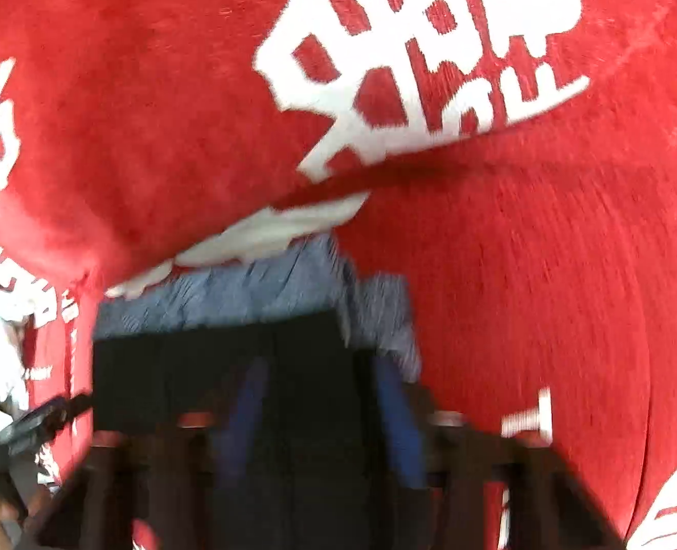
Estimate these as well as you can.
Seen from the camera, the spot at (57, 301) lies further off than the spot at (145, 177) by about 0.301 meters.
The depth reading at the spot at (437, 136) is 0.171 meters.
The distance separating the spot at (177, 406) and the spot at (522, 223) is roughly 0.262 meters.
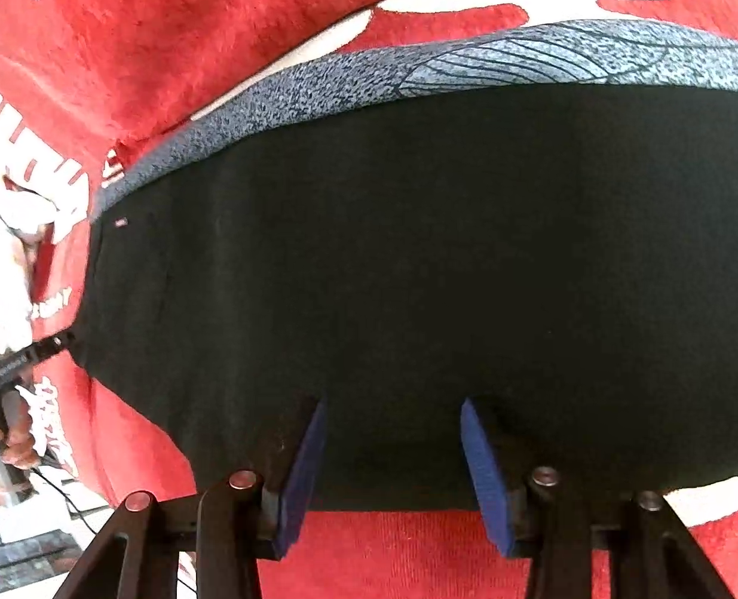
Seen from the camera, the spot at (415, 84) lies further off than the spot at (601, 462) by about 0.035 meters.
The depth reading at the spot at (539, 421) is 0.106 meters.
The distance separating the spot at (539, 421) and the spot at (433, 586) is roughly 0.084 meters.
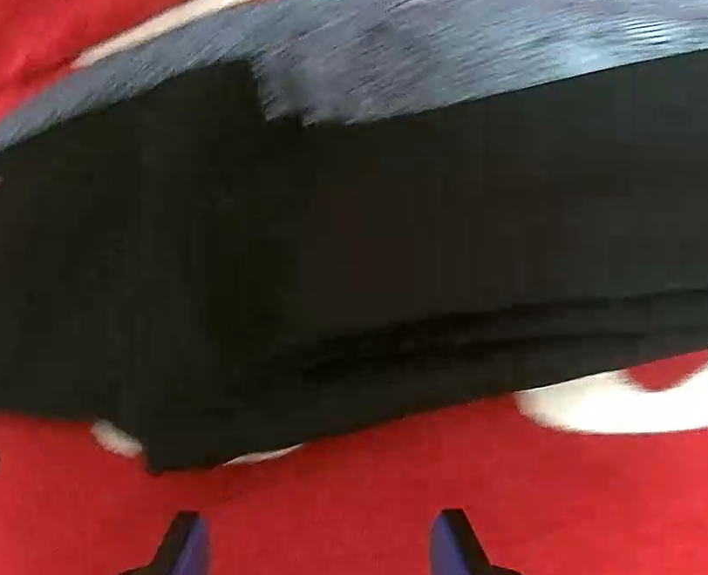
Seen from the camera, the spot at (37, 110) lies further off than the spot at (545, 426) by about 0.067 meters.
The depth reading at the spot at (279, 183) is 0.205 meters.
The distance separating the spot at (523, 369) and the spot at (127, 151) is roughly 0.197 meters.
